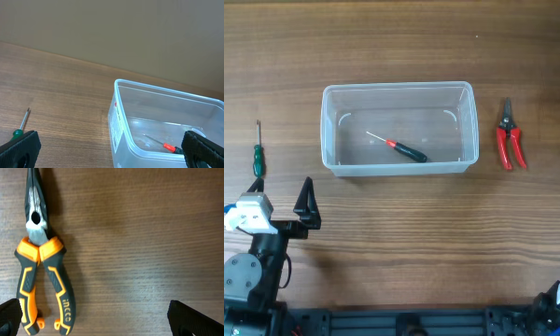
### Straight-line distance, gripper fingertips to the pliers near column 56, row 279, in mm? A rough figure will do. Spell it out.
fifty-two millimetres

